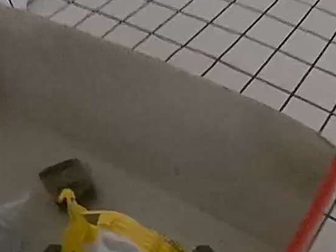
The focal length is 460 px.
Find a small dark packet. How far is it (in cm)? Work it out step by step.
Location: (66, 174)
Edges: (49, 194), (92, 178)
Apparent span = √((92 - 49)² + (194 - 178)²) = 46 px
Real span ≈ 3.1 cm
Depth = focal length · real span / apparent span = 460 · 3.1 / 46 = 31.0 cm
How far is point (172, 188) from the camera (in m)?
0.308
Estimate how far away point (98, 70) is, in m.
0.282
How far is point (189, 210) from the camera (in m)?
0.304
